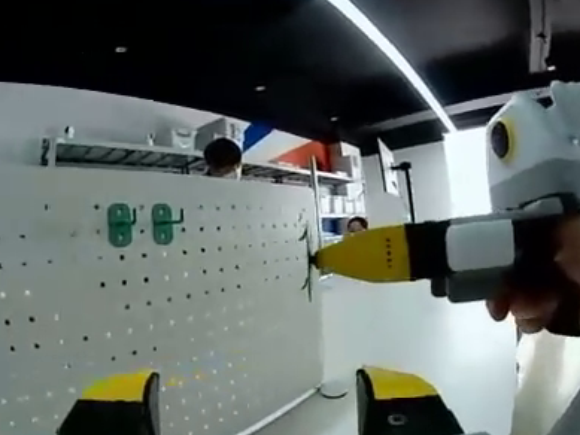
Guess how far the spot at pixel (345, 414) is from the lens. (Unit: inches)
That's 16.7 inches.
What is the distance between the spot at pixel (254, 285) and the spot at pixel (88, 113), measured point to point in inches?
Close to 111.0 inches.
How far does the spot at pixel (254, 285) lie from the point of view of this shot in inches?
16.6 inches.
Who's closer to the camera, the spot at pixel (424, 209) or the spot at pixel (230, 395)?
the spot at pixel (230, 395)
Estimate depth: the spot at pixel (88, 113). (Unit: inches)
Somewhere near 92.5 inches.
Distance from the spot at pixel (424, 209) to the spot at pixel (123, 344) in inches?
Around 223.4 inches, point to point.
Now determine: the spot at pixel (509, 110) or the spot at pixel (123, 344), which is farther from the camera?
The farther one is the spot at pixel (123, 344).
